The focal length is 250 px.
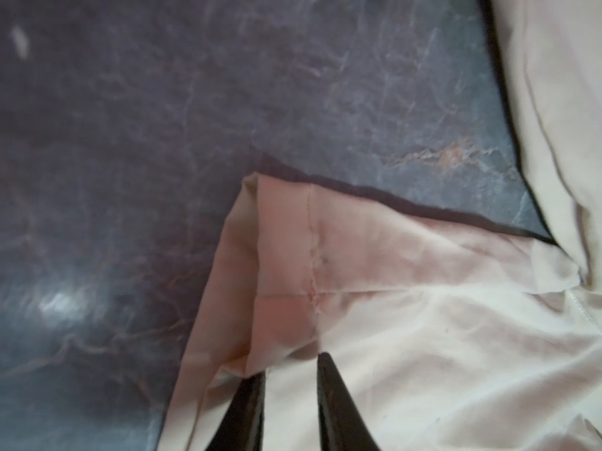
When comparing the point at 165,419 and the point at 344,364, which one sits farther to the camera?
the point at 344,364

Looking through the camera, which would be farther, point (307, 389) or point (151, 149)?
point (307, 389)

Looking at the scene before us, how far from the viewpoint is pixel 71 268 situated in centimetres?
6.7

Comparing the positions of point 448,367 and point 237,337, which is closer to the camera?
point 237,337

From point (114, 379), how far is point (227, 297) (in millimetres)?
41

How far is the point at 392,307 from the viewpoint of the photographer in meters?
0.104

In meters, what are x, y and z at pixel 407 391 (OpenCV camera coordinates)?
(0.052, 0.076, 0.126)

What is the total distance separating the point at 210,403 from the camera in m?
0.089

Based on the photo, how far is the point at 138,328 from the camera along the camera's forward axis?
0.077m

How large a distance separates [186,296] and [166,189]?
0.106 ft

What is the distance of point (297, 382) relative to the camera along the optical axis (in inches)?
3.93

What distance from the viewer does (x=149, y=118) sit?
2.62 inches

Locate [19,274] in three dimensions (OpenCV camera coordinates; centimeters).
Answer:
(-7.2, 1.2, 6.3)

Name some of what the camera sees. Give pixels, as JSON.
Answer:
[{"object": "hem", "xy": [284, 242]}]

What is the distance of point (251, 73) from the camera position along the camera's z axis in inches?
2.93

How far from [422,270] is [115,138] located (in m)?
0.115

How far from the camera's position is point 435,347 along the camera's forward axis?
0.126 m
